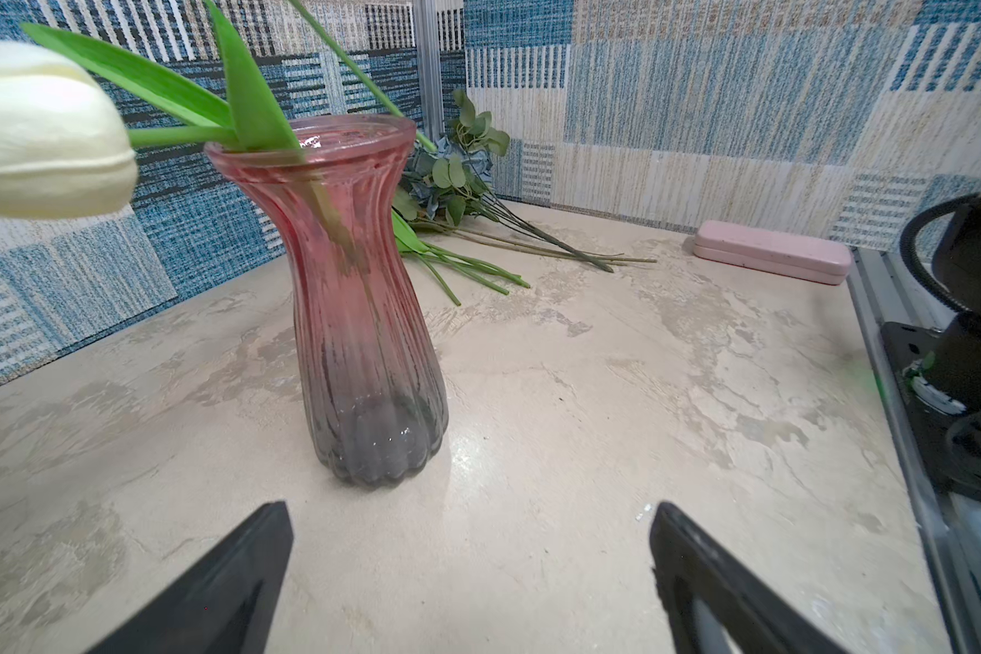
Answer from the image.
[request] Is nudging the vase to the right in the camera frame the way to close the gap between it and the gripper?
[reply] Yes
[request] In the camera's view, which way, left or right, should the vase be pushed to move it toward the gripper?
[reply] Right
